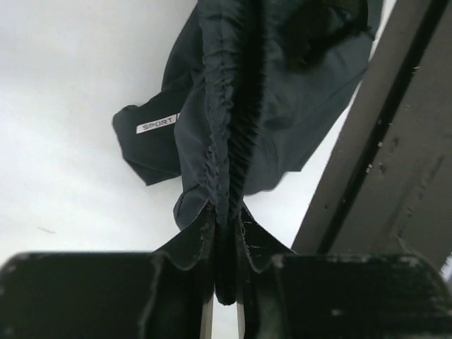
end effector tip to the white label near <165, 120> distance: 15.8 centimeters
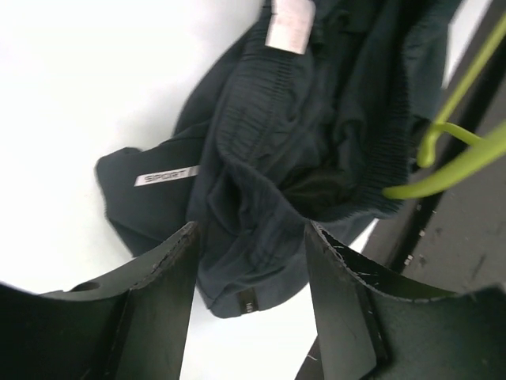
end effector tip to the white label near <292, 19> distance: 14.8 centimeters
